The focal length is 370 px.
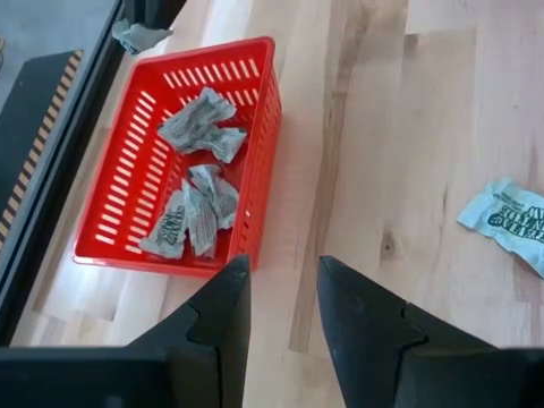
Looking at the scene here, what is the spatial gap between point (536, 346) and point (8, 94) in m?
2.596

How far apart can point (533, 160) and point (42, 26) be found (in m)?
2.762

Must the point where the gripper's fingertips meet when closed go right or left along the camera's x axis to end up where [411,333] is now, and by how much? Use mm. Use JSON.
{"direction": "right", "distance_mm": 20}

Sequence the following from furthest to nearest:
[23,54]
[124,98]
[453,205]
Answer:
[23,54], [124,98], [453,205]

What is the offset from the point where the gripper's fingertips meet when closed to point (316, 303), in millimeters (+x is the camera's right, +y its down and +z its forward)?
(22, 38, 105)

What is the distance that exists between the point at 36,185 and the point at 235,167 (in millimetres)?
190

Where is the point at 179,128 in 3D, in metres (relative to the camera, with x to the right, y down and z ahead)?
(-0.069, -0.056, 0.271)

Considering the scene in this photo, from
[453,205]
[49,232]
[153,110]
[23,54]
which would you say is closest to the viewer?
[453,205]

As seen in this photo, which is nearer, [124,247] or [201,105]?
[124,247]

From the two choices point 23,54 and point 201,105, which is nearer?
point 201,105

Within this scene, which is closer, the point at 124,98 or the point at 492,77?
the point at 492,77

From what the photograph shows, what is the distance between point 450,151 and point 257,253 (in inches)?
5.13

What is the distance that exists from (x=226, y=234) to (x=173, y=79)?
0.124 metres

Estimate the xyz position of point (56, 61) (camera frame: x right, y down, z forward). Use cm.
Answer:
(-119.3, -78.6, 195.4)

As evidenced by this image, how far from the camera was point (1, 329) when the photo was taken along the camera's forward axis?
27.5 cm

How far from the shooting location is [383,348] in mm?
65

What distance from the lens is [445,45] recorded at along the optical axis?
0.248 metres

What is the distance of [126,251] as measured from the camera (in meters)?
0.249

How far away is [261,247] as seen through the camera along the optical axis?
9.42 inches

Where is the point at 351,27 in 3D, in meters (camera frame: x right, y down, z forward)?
(0.060, -0.133, 0.281)

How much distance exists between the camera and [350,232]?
0.223 meters

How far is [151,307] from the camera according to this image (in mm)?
250

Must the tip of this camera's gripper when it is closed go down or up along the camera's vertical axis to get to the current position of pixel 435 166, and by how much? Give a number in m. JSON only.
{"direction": "up", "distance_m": 0.042}

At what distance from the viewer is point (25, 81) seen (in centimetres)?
200.1

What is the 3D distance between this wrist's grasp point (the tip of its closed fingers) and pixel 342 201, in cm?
13.1

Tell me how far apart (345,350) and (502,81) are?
0.217m

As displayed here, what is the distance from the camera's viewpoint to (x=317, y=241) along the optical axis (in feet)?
0.748
